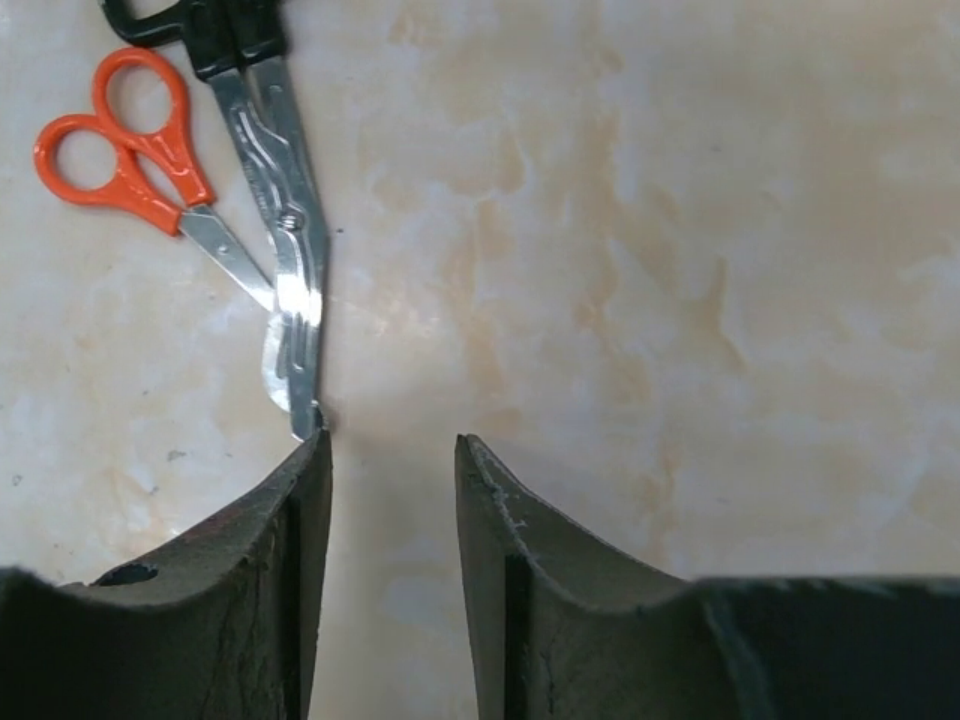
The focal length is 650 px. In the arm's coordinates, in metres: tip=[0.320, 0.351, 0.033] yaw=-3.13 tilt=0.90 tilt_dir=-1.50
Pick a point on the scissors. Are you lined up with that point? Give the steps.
Scissors: pixel (230, 33)
Going straight down, the gripper lands at: (397, 447)
Offset right in the picture ≈ -0.045 m
Offset up in the picture ≈ 0.107 m
Picture right, in the arm's axes = (cos(yaw), sin(yaw)) = (cos(-3.13), sin(-3.13)) = (-1.000, -0.012)
Picture up, in the arm's axes = (-sin(yaw), cos(yaw)) = (0.012, -1.000)
Move = offset right × picture right + offset up × picture up = -0.045 × (-1.000, -0.012) + 0.107 × (0.012, -1.000) = (0.046, -0.106) m
Target = tip + move = (0.320, 0.351) + (0.046, -0.106) = (0.366, 0.245) m
Length of the move = √(0.046² + (-0.106)²) = 0.116 m
Lined up (within 0.02 m)? 0.116 ≥ 0.02, so no
